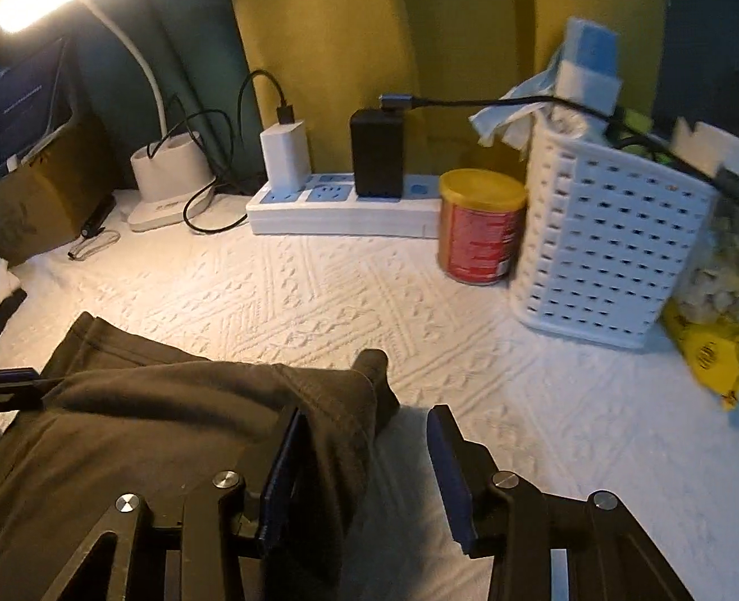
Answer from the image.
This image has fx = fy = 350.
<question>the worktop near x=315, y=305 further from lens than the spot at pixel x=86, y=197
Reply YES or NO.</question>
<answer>NO</answer>
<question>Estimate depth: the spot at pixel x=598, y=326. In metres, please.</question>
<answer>~0.169 metres</answer>
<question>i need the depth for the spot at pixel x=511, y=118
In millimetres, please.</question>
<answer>~180 millimetres</answer>
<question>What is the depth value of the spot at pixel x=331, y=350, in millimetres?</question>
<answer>~189 millimetres</answer>
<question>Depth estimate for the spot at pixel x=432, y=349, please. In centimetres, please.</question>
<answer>~18.5 centimetres</answer>
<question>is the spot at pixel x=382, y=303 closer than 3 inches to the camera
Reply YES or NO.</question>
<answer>NO</answer>
